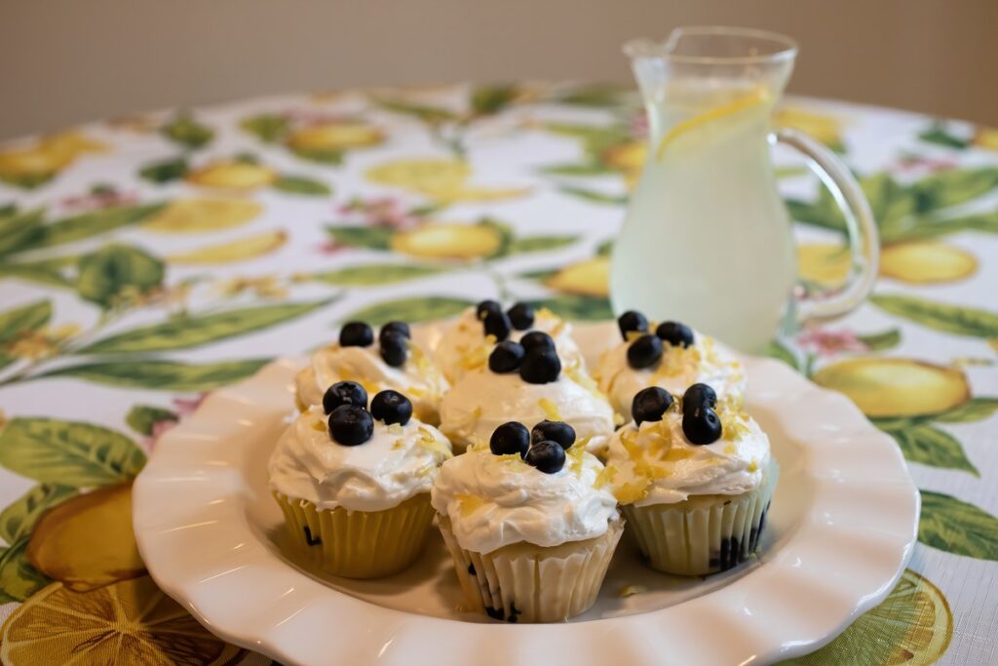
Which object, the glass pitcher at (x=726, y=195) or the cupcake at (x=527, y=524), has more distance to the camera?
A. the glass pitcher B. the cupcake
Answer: A.
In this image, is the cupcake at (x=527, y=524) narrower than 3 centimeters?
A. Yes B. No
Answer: B.
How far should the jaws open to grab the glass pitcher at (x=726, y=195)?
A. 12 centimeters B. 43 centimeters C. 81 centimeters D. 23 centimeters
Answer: A.
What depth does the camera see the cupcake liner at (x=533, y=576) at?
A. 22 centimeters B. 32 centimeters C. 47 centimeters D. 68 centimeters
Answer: D.
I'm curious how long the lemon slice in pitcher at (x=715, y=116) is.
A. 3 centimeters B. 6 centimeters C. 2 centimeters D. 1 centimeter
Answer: B.
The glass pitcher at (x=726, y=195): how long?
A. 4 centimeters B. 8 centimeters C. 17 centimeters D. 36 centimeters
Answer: C.
